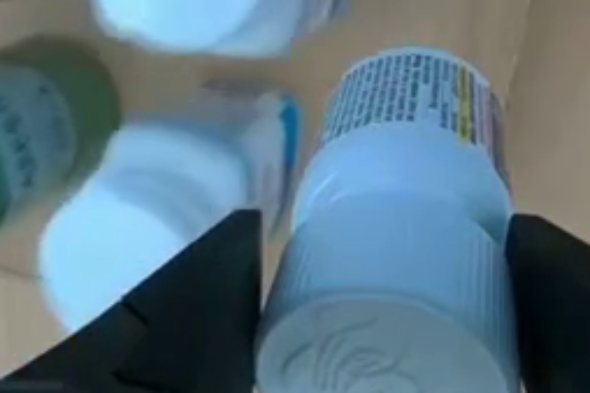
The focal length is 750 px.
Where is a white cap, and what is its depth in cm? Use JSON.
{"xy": [389, 370], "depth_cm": 8.7}
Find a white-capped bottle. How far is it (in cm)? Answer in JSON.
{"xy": [198, 161], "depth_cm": 17.4}
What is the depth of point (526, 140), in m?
0.266
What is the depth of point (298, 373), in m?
0.089
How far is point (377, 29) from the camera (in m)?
0.223
